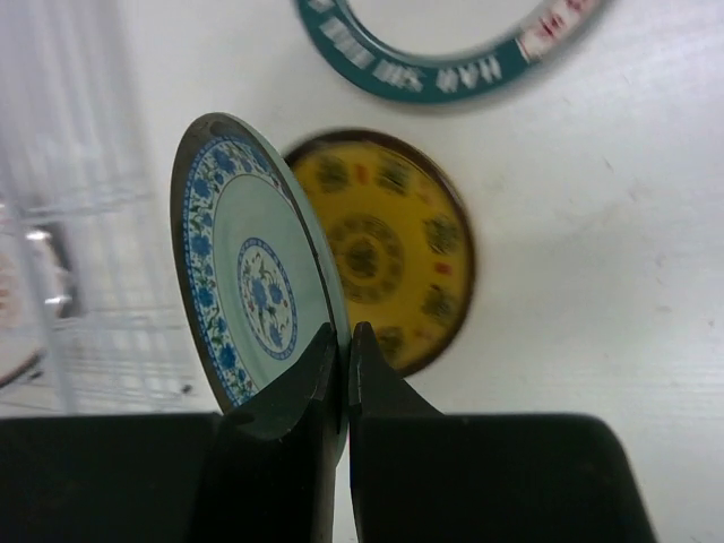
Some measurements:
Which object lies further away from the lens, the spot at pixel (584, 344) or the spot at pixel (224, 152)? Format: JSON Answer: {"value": "spot at pixel (584, 344)"}
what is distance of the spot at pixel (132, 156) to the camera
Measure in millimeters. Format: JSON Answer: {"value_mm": 352}
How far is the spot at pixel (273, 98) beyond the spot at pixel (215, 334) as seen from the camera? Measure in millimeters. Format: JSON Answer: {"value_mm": 55}
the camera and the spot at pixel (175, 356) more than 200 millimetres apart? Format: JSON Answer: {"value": true}
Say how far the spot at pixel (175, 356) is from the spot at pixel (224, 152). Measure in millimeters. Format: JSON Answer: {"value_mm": 257}
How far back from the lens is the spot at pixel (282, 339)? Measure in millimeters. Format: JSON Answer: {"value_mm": 194}
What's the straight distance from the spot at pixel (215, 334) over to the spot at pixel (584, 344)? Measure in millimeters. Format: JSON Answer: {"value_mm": 193}
